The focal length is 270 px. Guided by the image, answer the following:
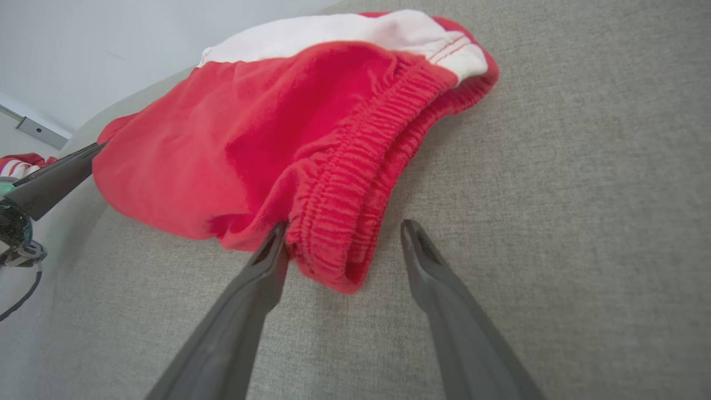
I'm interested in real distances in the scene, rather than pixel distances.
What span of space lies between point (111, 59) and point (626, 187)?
0.80 metres

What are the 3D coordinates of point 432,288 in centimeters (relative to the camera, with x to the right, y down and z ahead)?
(2.2, 2.5, 7.6)

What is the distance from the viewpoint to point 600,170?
0.311 ft

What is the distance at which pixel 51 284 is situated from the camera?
0.710 feet

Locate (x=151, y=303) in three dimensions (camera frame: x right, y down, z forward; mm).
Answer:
(-118, 61, 155)

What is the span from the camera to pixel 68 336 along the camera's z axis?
0.18m

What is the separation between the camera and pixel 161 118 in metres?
0.18

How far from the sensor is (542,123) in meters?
0.11

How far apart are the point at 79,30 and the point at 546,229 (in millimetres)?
787

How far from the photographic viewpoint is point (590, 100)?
10.7 cm

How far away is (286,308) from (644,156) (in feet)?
0.49

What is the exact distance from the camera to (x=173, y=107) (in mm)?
175

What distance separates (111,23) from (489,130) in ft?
2.22

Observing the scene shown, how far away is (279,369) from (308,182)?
80mm

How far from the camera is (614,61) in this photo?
0.360ft

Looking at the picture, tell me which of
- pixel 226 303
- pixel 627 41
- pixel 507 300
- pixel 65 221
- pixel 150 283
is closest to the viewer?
pixel 226 303

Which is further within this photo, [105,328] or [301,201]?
[105,328]

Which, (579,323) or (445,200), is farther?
(445,200)

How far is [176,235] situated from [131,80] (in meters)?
0.64

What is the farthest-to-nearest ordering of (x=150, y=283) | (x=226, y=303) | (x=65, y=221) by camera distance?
(x=65, y=221) → (x=150, y=283) → (x=226, y=303)

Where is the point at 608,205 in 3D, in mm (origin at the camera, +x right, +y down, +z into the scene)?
(86, 2, 89)

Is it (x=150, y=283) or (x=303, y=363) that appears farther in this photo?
(x=150, y=283)

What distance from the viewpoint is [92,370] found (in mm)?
159
